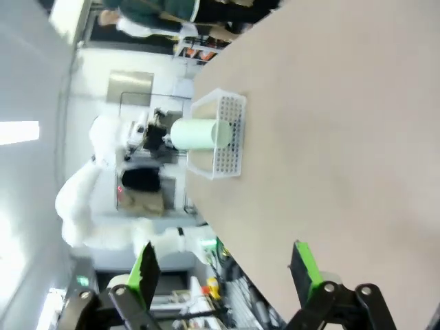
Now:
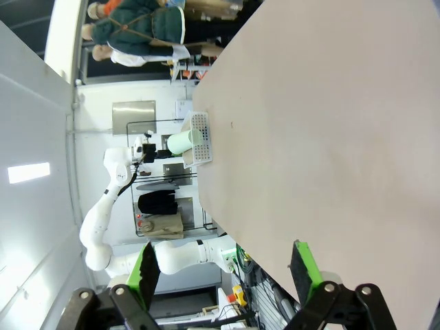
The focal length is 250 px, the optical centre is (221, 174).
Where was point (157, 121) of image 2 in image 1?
[153, 94]
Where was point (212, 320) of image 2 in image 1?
[184, 311]
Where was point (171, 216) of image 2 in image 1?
[152, 193]
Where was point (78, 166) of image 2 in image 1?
[66, 129]
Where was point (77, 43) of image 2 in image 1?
[86, 5]
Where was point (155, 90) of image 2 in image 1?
[156, 63]
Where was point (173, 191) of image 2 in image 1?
[158, 168]
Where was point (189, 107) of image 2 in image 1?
[187, 86]
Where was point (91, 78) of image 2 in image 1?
[94, 41]
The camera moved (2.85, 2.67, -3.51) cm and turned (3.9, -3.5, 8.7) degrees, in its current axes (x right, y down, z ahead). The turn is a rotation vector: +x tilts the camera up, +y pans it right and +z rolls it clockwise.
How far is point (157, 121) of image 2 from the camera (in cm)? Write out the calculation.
Match in image 1: (153, 94)
Lens distortion: too large to triangulate
Depth ≈ 408.2 cm
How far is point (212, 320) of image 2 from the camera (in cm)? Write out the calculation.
Match in image 1: (184, 311)
Lens distortion: too large to triangulate
Depth ≈ 108.9 cm
